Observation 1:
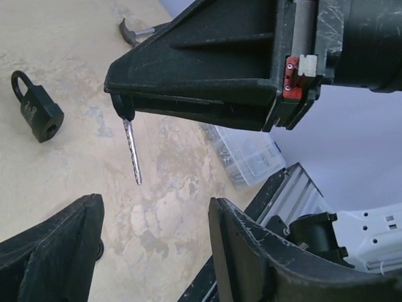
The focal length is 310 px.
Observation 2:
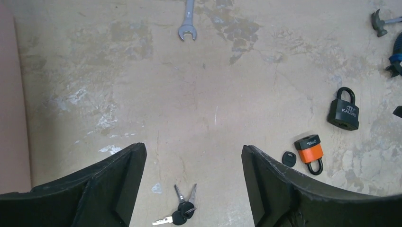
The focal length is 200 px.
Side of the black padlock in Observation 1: left.
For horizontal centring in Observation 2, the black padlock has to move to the left.
